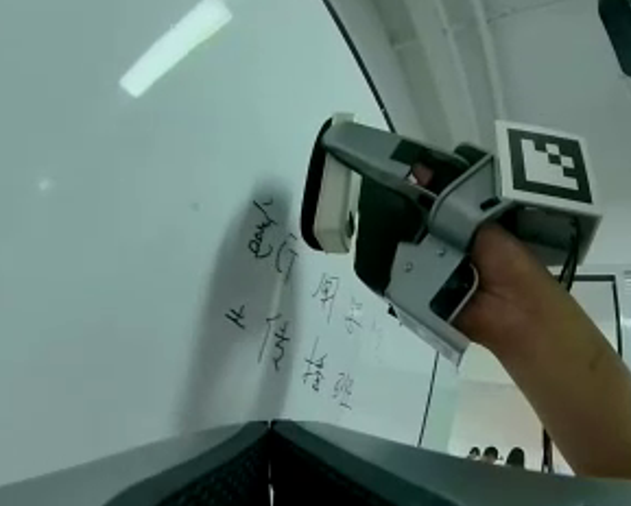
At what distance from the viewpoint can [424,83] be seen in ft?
7.381

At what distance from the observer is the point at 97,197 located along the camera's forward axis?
163 mm

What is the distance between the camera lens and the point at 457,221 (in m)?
0.191

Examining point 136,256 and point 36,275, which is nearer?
point 36,275

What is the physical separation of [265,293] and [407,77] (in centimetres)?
246.1

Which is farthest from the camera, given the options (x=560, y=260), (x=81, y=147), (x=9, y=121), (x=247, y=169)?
(x=247, y=169)

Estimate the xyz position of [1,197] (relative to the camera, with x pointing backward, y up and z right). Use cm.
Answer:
(-11.8, 3.0, -15.2)

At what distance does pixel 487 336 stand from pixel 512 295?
1.21 inches

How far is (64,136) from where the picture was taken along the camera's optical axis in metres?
0.146

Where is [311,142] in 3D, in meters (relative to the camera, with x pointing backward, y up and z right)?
(-0.364, 0.124, -0.003)

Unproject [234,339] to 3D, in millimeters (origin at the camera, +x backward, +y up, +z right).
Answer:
(-251, -69, -63)

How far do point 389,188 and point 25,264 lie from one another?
23.0 cm

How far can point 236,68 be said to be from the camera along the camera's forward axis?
0.880ft

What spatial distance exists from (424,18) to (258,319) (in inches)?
84.78

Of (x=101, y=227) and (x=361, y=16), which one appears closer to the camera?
(x=101, y=227)

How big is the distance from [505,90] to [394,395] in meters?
2.472

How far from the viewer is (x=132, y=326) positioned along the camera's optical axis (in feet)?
0.581

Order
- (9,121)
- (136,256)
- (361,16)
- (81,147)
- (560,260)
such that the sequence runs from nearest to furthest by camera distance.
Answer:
(9,121) → (81,147) → (136,256) → (560,260) → (361,16)

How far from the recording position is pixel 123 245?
0.176 meters

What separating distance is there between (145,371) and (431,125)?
2787mm

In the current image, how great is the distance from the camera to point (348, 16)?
150.4cm

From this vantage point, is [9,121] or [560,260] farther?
[560,260]

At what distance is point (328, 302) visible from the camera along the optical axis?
37.5cm
